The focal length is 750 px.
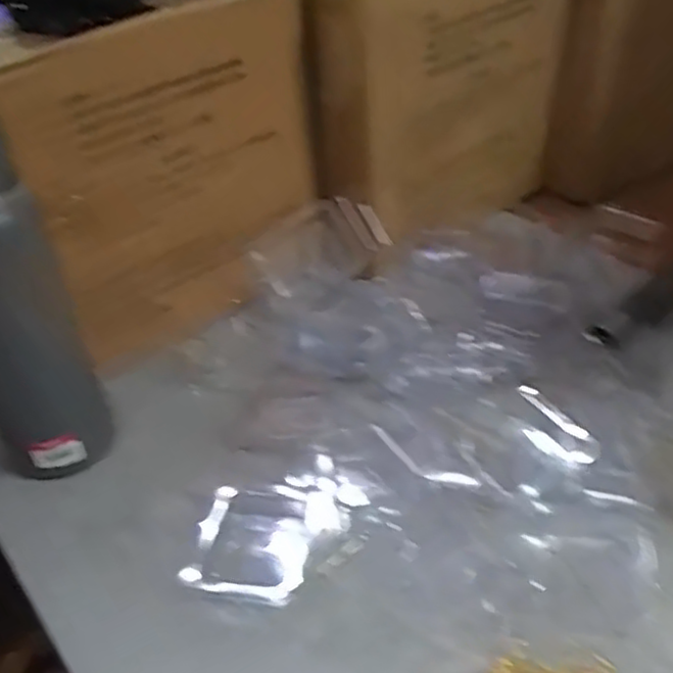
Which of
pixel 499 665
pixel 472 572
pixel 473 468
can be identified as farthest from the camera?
pixel 473 468

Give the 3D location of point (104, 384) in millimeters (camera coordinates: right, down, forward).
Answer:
(-200, 41, 644)

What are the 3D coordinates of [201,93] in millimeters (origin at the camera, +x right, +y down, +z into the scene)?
(-110, -197, 614)

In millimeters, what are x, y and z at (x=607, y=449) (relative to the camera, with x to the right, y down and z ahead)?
(191, 80, 536)

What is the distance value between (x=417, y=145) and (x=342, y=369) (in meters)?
0.249

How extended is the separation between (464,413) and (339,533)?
137 mm

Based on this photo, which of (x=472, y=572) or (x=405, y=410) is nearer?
(x=472, y=572)

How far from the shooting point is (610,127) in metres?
0.851

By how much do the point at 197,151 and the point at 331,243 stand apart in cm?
15.7

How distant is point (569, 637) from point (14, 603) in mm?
564

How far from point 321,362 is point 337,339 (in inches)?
1.03

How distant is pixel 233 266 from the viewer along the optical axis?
697mm

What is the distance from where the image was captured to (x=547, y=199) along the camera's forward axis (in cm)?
89.9

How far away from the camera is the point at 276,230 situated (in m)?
0.699

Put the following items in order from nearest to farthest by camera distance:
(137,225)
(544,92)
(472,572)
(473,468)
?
(472,572) < (473,468) < (137,225) < (544,92)

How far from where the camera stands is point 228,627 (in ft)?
1.508

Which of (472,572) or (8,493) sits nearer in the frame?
(472,572)

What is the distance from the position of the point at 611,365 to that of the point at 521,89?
31.4 centimetres

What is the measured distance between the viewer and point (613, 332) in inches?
25.30

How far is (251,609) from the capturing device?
466mm

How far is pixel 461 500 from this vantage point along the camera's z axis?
51.3 cm

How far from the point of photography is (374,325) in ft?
2.149

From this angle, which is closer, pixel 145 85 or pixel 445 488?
pixel 445 488
